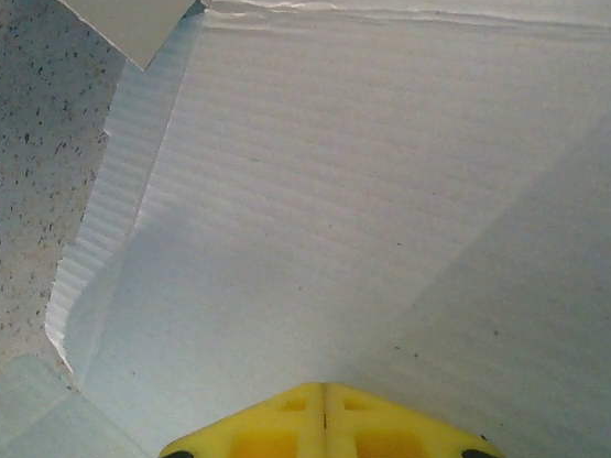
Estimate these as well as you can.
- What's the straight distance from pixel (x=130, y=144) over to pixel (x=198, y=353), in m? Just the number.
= 0.075
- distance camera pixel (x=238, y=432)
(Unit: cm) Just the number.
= 6.9
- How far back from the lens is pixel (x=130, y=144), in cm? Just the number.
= 14.6
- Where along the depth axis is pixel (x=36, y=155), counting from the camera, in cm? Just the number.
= 17.6
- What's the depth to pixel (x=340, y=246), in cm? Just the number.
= 10.0
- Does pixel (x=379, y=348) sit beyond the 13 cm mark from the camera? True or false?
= false
